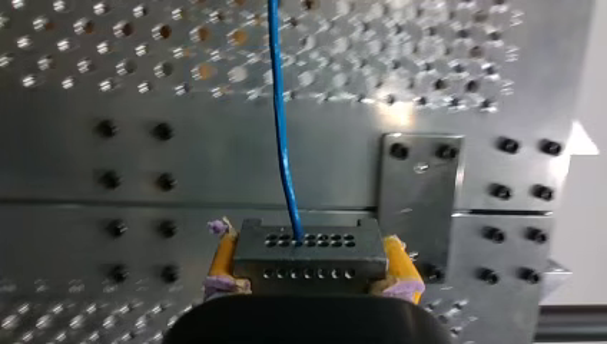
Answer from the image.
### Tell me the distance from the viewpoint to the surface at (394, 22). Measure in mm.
It's about 247 millimeters away.

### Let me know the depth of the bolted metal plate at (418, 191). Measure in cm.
27.0 centimeters or so.

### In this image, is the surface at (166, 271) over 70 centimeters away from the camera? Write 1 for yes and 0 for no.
0

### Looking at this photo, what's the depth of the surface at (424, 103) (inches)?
Depth: 10.3 inches.

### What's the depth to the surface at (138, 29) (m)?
Around 0.233 meters.

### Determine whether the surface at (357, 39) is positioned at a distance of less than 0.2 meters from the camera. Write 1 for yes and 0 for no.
0

